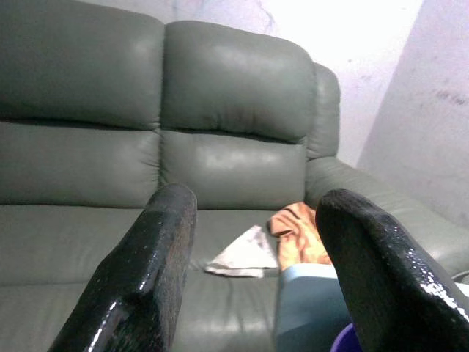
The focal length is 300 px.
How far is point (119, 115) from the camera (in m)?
0.887
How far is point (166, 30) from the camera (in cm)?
92.9
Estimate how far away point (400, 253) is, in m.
0.063
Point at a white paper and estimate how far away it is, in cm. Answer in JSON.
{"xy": [242, 255], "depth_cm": 77.7}
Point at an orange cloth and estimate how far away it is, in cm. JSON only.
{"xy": [297, 235], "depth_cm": 86.2}
